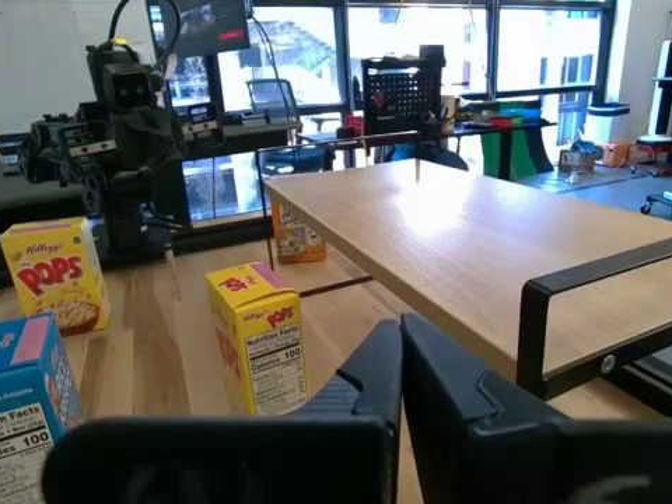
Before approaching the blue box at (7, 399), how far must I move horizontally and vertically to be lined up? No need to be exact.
Left by 182 millimeters, then down by 88 millimeters.
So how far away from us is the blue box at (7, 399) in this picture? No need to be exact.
219 millimeters.
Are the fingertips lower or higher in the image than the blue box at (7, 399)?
Higher.
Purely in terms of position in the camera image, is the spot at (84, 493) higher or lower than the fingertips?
Lower.
